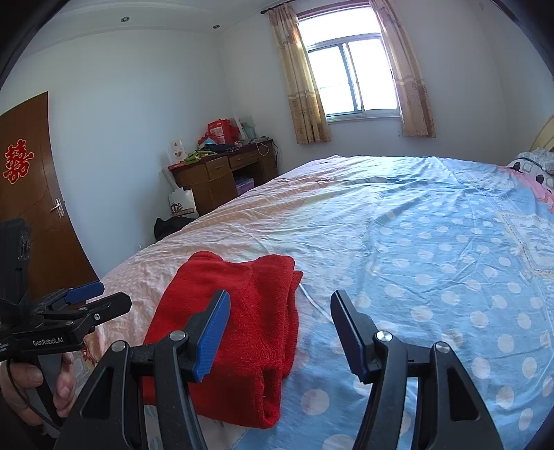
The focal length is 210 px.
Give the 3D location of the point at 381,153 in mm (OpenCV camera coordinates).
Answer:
(1042, -861, 1859)

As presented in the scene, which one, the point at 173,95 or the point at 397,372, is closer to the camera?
the point at 397,372

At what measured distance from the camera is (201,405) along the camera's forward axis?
0.127 m

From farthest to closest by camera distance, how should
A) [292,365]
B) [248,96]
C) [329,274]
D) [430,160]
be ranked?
[248,96], [430,160], [329,274], [292,365]

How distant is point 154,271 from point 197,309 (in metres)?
0.265

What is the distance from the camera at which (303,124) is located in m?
2.041

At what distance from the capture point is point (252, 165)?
229.9 cm

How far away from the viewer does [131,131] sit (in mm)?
1443

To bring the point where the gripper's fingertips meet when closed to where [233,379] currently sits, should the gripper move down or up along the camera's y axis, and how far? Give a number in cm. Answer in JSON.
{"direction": "down", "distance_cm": 7.3}

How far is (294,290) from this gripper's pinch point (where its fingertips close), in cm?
12.9

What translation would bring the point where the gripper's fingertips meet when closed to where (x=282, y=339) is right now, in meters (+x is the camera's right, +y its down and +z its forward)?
(0.003, 0.059, 0.056)

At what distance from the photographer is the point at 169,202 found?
1946 mm

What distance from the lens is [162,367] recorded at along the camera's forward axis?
0.184 ft

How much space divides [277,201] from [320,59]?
2.176 m

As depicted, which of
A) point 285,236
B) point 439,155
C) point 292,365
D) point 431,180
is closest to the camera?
point 292,365

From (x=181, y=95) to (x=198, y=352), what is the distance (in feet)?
8.539

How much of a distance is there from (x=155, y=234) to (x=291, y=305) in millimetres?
1989

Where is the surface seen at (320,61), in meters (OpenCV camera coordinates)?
(0.464, -1.952, 1.708)

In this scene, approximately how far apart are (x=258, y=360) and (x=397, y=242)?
0.316 metres

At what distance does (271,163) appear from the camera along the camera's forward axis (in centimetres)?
241.4

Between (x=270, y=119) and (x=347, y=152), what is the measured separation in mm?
1012

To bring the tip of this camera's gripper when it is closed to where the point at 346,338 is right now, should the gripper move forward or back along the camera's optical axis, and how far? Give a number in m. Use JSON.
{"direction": "back", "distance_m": 0.044}

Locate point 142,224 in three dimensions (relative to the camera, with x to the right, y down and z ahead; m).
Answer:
(-1.286, -0.124, 1.718)

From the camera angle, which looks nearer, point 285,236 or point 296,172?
point 285,236

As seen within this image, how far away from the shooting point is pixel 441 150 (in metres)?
1.439

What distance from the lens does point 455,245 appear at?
281 millimetres

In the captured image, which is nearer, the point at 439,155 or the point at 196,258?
the point at 196,258
